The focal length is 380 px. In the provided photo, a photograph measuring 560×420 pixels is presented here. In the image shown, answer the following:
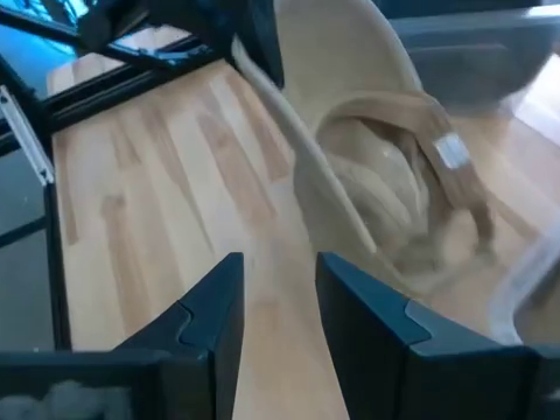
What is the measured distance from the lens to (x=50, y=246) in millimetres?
484

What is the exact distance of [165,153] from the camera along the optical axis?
54.2 centimetres

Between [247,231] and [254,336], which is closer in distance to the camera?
[254,336]

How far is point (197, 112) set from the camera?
0.577m

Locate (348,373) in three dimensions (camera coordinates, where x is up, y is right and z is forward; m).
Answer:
(-0.036, 0.015, 0.085)

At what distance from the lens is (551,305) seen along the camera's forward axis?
0.366 meters

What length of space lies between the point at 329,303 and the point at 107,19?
21.6cm

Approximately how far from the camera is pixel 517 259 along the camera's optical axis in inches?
15.45

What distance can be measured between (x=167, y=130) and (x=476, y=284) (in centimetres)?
45.1

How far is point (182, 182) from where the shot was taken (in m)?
0.508

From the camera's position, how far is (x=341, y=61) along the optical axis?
0.259 meters

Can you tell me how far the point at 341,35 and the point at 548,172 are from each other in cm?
32.2

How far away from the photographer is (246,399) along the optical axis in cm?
35.6

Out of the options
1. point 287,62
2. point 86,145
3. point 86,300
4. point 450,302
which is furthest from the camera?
point 86,145

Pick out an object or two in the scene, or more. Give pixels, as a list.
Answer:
- hat (382, 175)

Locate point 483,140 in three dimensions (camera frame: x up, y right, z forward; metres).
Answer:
(0.083, 0.243, 0.472)

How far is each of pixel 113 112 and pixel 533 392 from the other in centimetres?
67.0

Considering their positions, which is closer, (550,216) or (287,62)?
(287,62)
